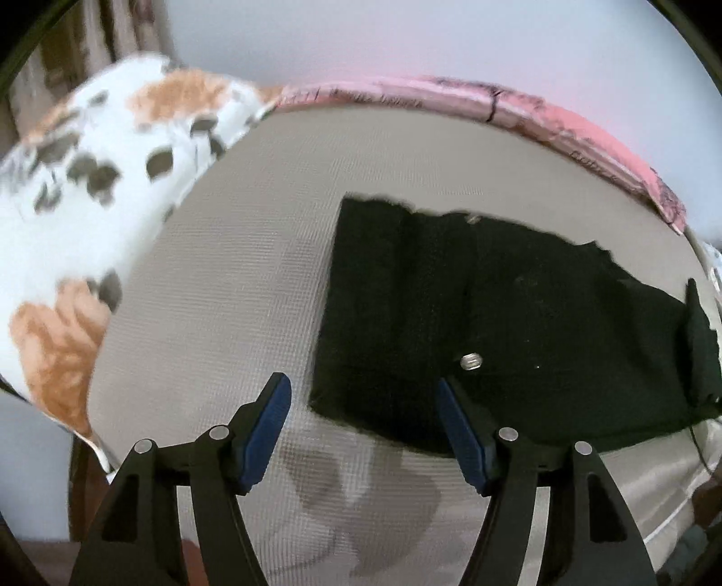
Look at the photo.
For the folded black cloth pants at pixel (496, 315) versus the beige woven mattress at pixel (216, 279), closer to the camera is the folded black cloth pants.
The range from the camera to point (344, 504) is 13.7 cm.
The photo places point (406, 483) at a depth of 14.4 cm.
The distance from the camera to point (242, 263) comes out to 22.7 cm.
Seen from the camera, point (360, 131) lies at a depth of 35.1 cm.
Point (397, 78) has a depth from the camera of 37.8 cm.
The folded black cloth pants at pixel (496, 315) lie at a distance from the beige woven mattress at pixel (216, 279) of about 22.2 cm.
